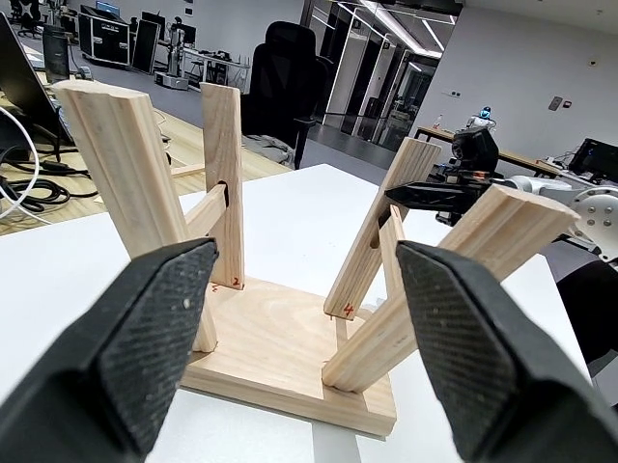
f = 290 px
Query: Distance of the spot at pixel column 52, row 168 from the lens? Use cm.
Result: 52 cm
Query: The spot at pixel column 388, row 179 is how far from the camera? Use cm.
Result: 28 cm
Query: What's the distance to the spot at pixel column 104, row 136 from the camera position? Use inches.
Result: 4 in
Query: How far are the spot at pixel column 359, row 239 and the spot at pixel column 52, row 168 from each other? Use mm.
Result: 566 mm
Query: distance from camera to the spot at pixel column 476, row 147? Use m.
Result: 0.28 m
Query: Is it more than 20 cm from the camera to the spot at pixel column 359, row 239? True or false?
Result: True
